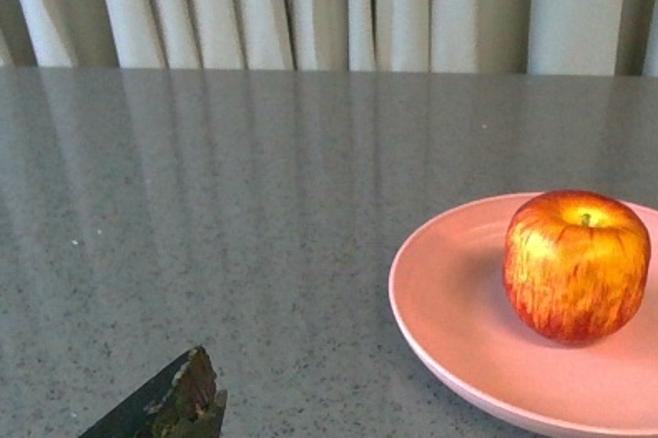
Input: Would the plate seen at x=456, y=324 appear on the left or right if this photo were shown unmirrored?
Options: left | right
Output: right
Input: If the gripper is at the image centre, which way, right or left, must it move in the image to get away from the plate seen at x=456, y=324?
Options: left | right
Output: left
